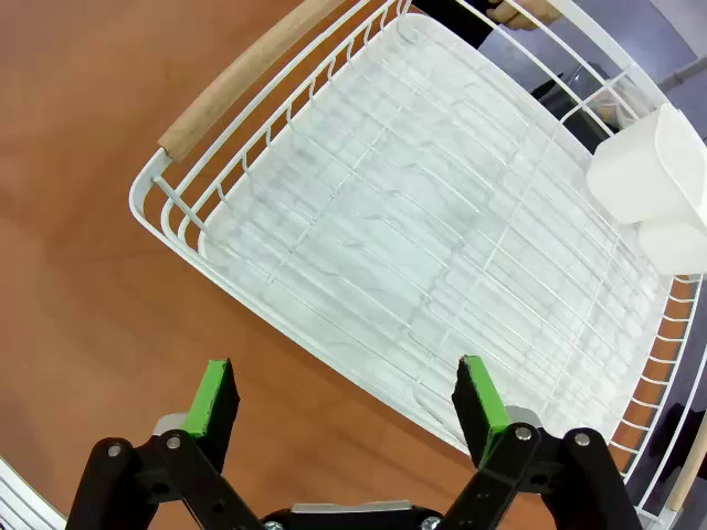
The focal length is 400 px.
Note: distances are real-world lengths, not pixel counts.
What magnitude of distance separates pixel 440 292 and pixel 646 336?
278 millimetres

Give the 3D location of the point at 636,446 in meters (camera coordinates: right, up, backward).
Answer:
(0.340, -0.210, -0.360)

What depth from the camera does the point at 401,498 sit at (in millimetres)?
305

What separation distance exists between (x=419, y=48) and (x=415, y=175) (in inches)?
5.39

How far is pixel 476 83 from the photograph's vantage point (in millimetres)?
351

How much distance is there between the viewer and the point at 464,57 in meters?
0.351

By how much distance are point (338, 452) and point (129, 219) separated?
0.829 feet

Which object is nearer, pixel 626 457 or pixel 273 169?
pixel 273 169

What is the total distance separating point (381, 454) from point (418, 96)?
31.5cm

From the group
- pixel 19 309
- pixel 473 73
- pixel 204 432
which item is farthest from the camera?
pixel 473 73

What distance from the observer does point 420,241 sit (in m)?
0.324

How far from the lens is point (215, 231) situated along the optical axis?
29.6 centimetres

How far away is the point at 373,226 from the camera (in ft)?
1.044

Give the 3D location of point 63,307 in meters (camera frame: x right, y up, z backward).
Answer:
(-0.238, -0.029, -0.267)

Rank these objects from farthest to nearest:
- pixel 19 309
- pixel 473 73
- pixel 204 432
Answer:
pixel 473 73, pixel 19 309, pixel 204 432

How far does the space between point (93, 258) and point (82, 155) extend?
95mm

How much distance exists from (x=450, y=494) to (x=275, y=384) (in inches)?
7.34

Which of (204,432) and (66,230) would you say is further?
(66,230)

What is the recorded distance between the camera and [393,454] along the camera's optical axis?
0.308 m

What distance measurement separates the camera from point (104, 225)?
281 mm

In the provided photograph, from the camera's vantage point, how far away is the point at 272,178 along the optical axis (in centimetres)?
30.7

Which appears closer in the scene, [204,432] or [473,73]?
[204,432]

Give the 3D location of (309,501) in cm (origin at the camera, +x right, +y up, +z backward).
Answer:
(-3.6, -18.9, -29.1)
